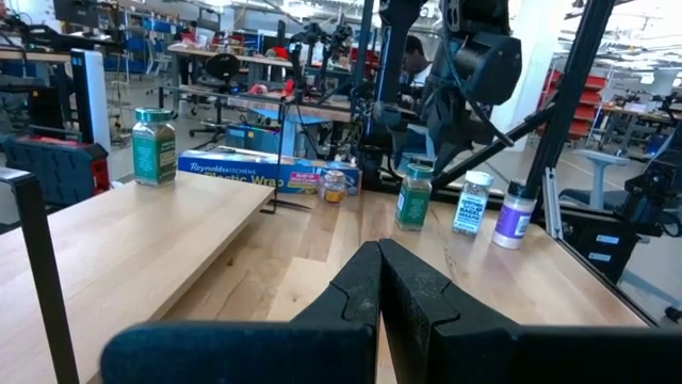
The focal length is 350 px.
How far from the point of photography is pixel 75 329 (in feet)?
0.80

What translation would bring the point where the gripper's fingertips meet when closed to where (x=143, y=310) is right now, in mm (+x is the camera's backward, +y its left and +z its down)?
(-160, 168, 72)

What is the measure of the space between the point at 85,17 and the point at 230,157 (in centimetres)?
383.5

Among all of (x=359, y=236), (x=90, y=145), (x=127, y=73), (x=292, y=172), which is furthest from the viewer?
(x=127, y=73)

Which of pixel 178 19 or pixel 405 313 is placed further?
pixel 178 19

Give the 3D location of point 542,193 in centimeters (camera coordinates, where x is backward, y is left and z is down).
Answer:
(-71.2, -41.4, -0.4)

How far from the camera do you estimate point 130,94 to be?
3.68 m

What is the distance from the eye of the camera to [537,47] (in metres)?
3.69

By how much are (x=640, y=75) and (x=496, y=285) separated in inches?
189.37

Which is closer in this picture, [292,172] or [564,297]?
[564,297]

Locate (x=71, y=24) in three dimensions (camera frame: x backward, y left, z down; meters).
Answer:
(-3.282, 2.607, -1.647)

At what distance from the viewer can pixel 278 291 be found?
0.39 metres

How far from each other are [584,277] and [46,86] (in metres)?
3.47

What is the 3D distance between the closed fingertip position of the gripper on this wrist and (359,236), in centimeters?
43.8

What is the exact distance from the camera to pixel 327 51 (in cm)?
253.0

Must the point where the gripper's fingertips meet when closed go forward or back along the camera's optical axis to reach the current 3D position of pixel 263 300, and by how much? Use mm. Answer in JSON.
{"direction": "forward", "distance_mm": 260}

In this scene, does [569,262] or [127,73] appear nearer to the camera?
[569,262]

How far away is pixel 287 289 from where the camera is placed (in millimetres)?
393

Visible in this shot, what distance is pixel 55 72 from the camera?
267.4 cm

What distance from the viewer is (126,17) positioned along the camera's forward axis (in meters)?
3.67

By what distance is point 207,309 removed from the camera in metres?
0.34

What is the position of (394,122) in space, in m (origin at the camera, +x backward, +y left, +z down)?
(-0.502, -0.075, -0.107)

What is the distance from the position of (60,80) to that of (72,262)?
322.8 centimetres

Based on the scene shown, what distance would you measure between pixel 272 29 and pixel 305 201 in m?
3.80

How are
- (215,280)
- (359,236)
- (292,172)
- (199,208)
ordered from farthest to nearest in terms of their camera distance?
(292,172) > (359,236) > (199,208) > (215,280)

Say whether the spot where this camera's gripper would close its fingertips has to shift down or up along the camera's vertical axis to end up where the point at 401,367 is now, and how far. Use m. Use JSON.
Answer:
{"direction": "down", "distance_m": 0.021}

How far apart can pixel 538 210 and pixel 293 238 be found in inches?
20.82
